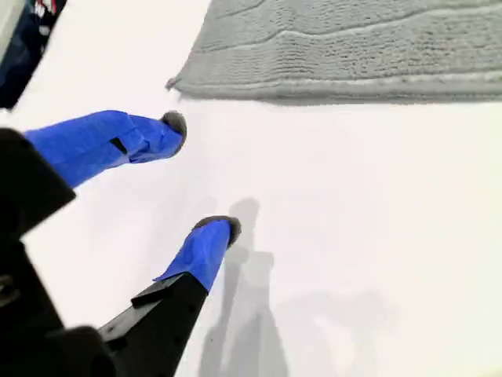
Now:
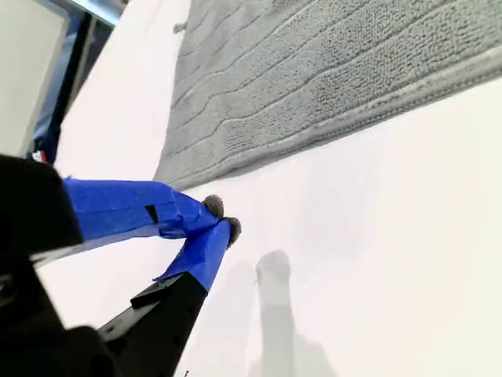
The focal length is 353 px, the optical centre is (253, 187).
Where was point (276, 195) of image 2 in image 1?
[327, 146]
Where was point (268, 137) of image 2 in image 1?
[336, 72]
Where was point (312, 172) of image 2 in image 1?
[382, 135]
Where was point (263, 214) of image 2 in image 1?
[306, 163]
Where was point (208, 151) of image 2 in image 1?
[253, 63]
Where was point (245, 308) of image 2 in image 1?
[259, 254]
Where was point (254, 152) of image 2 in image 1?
[313, 85]
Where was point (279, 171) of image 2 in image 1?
[339, 119]
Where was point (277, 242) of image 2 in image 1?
[314, 200]
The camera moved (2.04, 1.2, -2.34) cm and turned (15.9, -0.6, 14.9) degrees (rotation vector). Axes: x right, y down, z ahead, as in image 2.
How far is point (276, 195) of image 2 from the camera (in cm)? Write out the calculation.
In image 1: (327, 146)
Lens distortion: small
Without the rotation = (327, 146) rotated by (-15.9, 0.6, -14.9) degrees = (330, 225)
Shift in x = 330 − 276 = 54 px
Pixels from centre = 330 − 253 = 77 px
Depth = (focal length × move right − pixels from centre × move ahead) / shift = (353 × 2.04 − 77 × (-2.34)) / 54 = (720.12 − (-180.18)) / 54 = 900.3 / 54 = 16.7 cm
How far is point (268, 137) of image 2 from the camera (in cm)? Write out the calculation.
In image 1: (336, 72)
Lens distortion: small
Without the rotation = (336, 72) rotated by (-15.9, 0.6, -14.9) degrees = (317, 156)
Shift in x = 317 − 268 = 49 px
Pixels from centre = 317 − 253 = 64 px
Depth = (focal length × move right − pixels from centre × move ahead) / shift = (353 × 2.04 − 64 × (-2.34)) / 49 = (720.12 − (-149.76)) / 49 = 869.88 / 49 = 17.8 cm
